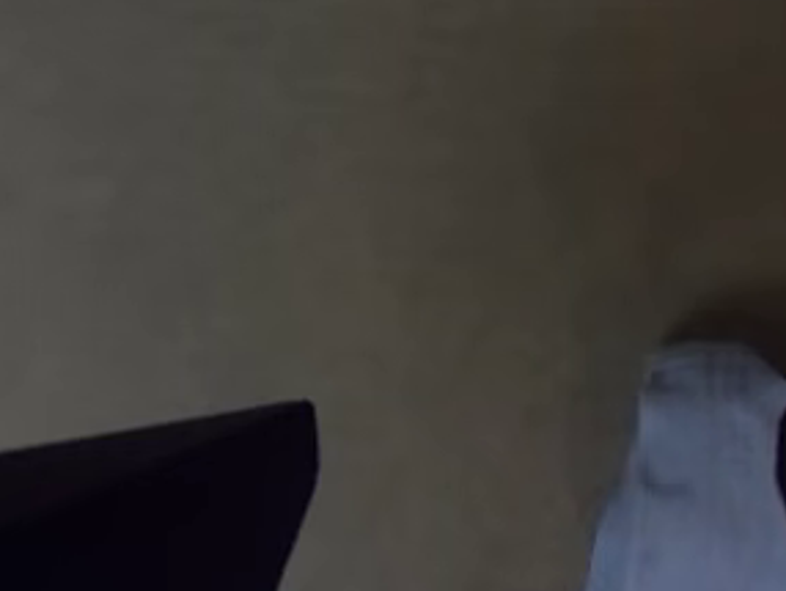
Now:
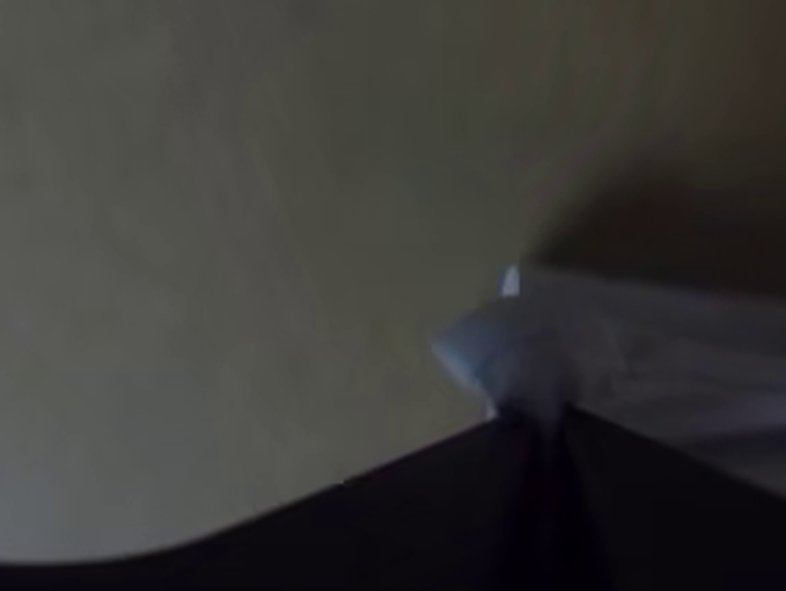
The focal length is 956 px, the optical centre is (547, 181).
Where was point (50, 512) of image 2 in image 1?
out of view
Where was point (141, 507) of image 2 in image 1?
out of view
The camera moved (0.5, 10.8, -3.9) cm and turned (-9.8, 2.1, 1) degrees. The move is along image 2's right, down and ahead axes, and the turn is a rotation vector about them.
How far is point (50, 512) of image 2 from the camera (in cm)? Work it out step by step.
In image 1: out of view, so can't triangulate
Depth ≈ 17.5 cm
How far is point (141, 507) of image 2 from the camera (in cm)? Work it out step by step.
In image 1: out of view, so can't triangulate
Depth ≈ 17.8 cm
